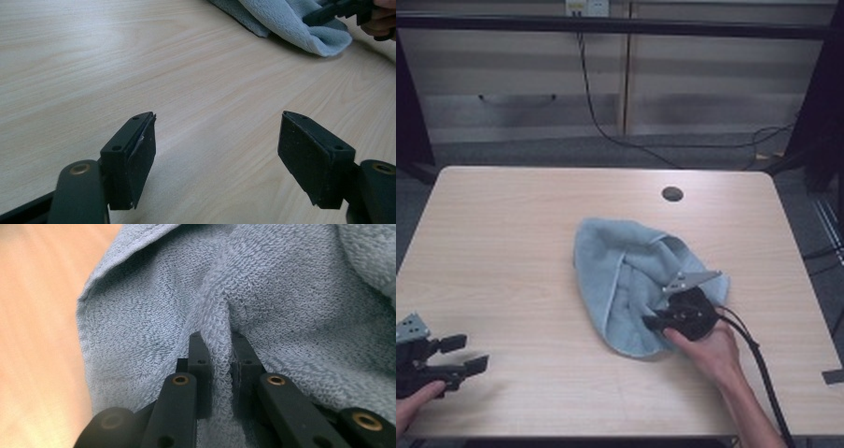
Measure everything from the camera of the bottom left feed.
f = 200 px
the surface at (347, 306) z-depth = 0.11 m
depth order the surface at (137, 305) vs the towel at (220, 331) - farther = The surface at (137, 305)
the surface at (142, 423) camera range = 0.06 m
